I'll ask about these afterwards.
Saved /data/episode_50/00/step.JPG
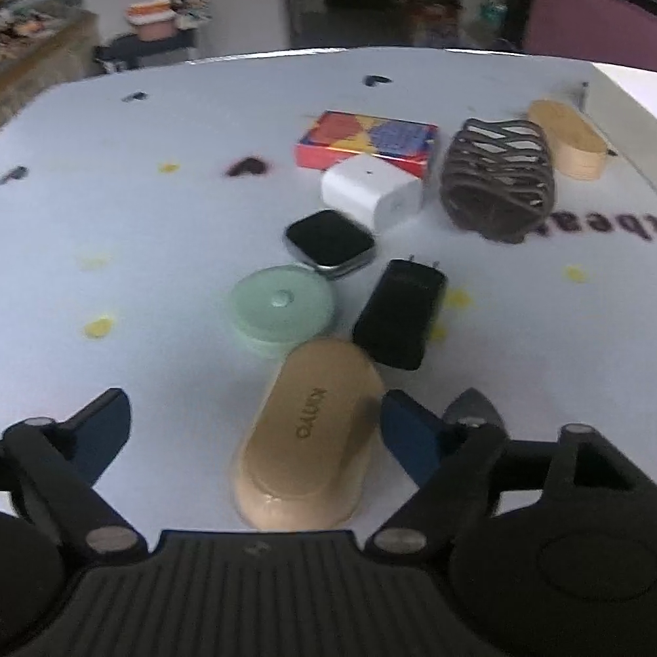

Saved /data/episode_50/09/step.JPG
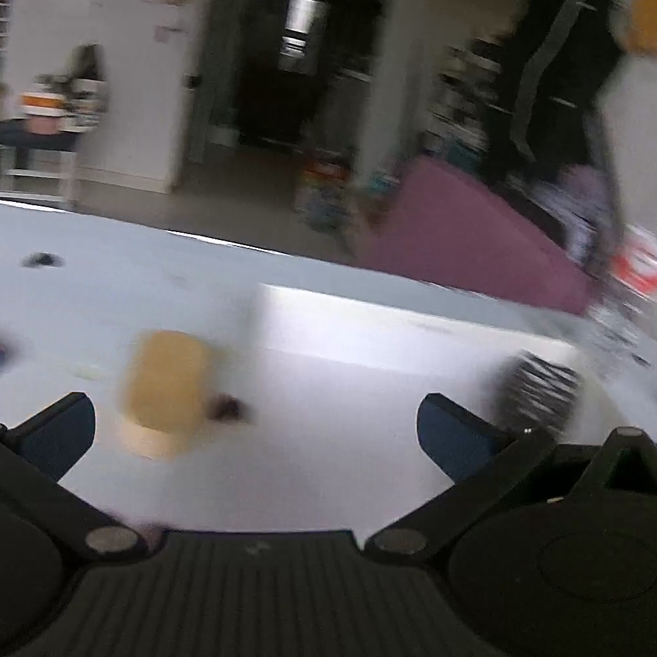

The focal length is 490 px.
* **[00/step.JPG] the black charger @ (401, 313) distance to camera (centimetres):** 19.9
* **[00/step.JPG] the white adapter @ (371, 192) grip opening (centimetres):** 5.7
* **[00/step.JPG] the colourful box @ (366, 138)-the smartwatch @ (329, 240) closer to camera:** smartwatch
